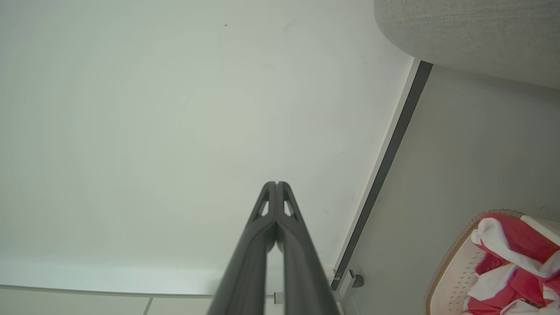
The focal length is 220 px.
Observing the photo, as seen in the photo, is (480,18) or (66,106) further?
(66,106)

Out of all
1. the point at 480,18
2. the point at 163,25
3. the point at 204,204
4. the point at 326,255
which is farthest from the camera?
the point at 326,255

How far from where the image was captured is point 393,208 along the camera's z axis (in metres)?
0.768

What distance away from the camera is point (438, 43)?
0.246m

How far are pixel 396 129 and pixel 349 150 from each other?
0.545 feet

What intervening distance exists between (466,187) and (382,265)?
0.451 m

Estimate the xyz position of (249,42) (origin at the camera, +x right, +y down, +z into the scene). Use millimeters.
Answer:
(-77, -345, 558)

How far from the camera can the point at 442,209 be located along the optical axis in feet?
1.851

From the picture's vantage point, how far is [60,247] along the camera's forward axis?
903 mm

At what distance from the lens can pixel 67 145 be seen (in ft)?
2.187

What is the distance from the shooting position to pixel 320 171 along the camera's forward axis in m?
0.790

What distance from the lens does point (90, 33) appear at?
517mm

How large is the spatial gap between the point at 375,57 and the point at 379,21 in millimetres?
290

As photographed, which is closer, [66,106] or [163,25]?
[163,25]

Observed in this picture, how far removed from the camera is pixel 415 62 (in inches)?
23.58

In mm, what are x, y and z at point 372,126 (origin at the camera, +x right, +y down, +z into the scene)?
(311, -159, 709)

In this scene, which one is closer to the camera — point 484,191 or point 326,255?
point 484,191

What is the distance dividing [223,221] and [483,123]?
2.857 feet

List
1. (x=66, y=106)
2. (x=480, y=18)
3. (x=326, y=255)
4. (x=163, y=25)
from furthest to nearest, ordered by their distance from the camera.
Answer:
1. (x=326, y=255)
2. (x=66, y=106)
3. (x=163, y=25)
4. (x=480, y=18)

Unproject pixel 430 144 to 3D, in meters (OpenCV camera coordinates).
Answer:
(0.447, -0.089, 0.618)

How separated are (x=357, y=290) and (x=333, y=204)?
17.91 inches

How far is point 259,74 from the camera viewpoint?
60.0 cm

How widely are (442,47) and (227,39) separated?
48.8cm
